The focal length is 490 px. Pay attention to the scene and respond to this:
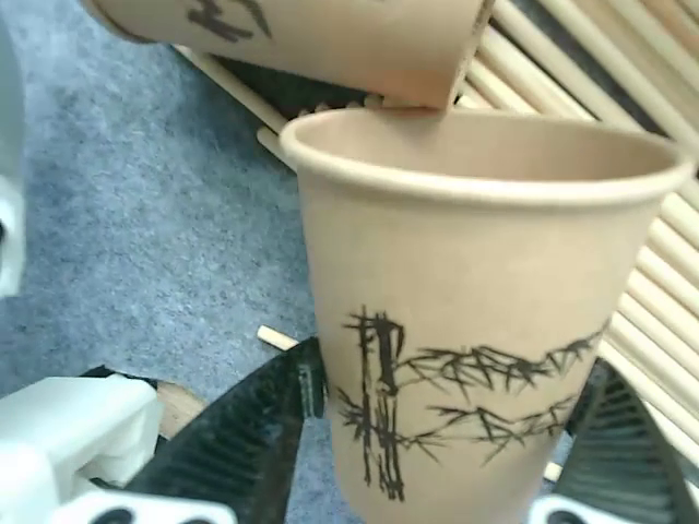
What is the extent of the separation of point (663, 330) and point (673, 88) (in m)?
0.07

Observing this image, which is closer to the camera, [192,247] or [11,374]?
[192,247]

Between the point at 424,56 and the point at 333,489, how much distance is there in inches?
5.96

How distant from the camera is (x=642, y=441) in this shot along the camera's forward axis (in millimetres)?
87

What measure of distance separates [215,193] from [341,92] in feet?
0.18

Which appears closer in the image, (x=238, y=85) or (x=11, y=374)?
(x=238, y=85)

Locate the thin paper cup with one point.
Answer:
(470, 274)

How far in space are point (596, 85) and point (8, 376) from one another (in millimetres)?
235

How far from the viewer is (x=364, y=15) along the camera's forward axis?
9.2 cm

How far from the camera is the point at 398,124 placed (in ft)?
0.38

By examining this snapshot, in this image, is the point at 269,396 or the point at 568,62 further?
the point at 568,62

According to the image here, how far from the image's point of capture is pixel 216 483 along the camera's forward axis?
81mm

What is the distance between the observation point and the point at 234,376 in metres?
0.18

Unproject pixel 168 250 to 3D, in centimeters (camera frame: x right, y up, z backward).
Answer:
(-6.8, 0.4, -17.5)

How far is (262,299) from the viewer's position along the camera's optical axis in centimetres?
17.2

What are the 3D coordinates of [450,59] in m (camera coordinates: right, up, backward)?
(0.017, 0.039, -0.094)

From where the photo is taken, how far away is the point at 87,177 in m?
0.17

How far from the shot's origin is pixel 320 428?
176 mm
